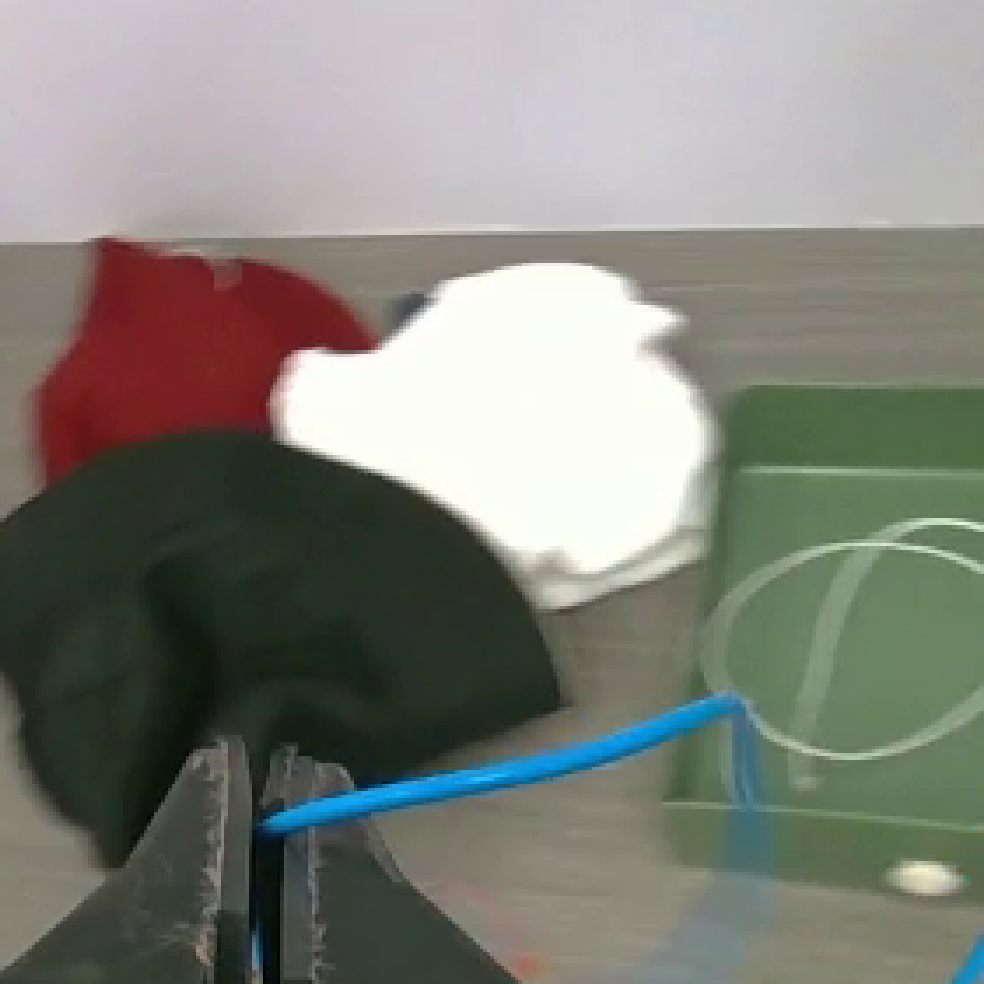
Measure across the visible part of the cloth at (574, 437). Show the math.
Real span: about 16.8 cm
Endpoints: (404, 326), (706, 523)
Apparent span = sqrt((706 - 404)^2 + (523 - 326)^2) = 361 px
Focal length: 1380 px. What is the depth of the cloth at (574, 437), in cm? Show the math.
Depth = focal length * real span / apparent span = 1380 * 16.8 / 361 = 64.2 cm
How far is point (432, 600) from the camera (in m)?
0.56
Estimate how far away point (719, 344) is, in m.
0.66
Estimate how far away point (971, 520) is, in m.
0.57
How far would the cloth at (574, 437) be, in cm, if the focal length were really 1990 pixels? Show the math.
Depth = focal length * real span / apparent span = 1990 * 16.8 / 361 = 92.6 cm
